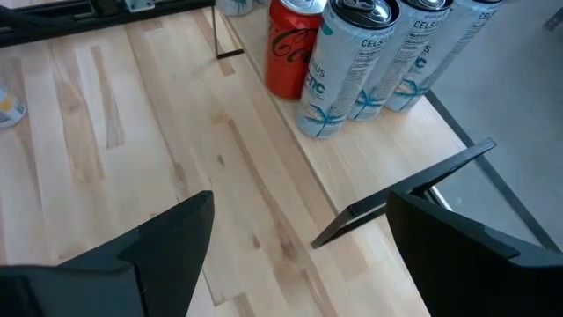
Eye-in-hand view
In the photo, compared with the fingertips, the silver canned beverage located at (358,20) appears higher.
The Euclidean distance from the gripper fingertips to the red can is 8.0 inches.
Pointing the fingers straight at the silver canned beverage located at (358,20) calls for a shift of 1.8 inches right and 3.0 inches up.
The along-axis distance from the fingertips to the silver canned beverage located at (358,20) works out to 5.1 inches.
